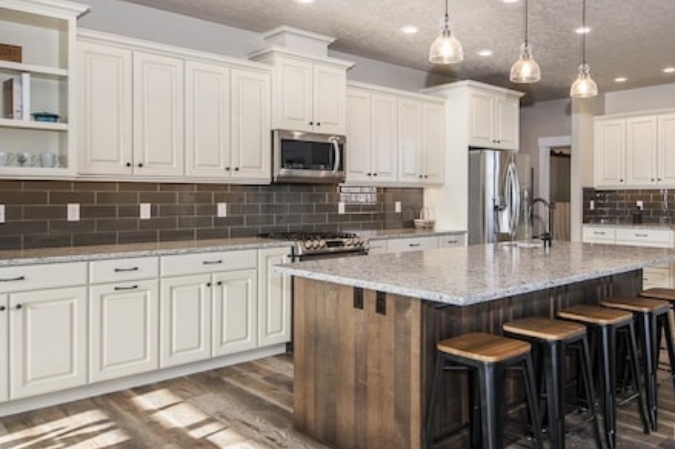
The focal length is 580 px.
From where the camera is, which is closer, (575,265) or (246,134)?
(575,265)

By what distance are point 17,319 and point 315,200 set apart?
267cm

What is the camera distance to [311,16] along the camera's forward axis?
4495mm

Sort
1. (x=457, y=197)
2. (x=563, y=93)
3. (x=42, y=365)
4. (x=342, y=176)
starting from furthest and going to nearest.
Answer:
1. (x=563, y=93)
2. (x=457, y=197)
3. (x=342, y=176)
4. (x=42, y=365)

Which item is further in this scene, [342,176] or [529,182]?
[529,182]

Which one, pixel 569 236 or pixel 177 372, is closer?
pixel 177 372

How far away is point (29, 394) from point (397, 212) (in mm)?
3721

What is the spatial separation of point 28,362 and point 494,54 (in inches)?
179

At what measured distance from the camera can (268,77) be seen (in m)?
4.69

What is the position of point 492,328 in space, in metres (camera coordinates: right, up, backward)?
(0.75, -0.50, -2.73)

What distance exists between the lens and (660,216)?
6.86 meters

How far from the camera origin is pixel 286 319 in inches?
178

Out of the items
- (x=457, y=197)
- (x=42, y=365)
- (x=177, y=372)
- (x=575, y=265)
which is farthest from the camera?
(x=457, y=197)

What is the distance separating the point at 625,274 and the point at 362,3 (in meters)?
2.65

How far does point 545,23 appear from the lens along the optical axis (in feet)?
14.7

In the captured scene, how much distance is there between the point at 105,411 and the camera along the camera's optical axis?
3.48 meters

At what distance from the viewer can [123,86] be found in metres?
4.01

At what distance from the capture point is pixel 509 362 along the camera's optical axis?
2158mm

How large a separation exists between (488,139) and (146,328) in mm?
3934

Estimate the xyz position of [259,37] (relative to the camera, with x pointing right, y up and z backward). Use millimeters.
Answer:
(-666, 1616, -5002)

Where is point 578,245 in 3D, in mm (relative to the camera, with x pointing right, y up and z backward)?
(1719, -148, -3965)

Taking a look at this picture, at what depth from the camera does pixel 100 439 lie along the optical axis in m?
3.09

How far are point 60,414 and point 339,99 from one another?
3.11 metres
